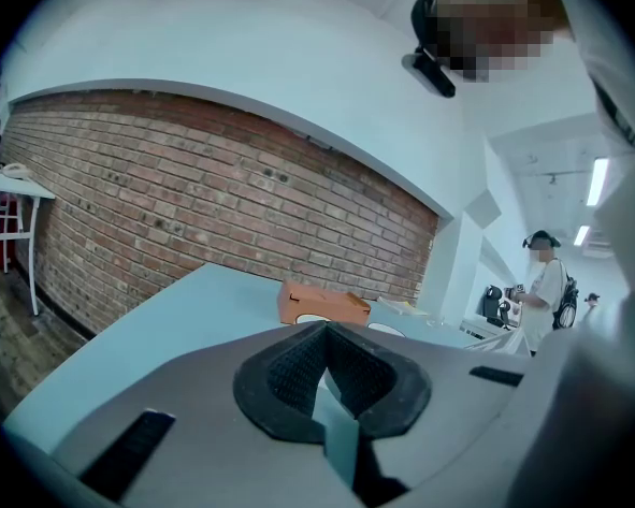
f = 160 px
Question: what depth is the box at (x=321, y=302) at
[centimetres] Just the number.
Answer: 38.5

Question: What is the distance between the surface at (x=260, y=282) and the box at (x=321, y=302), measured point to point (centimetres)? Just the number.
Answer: 30.8

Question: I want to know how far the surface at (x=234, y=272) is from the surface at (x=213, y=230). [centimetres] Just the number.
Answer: 19.4

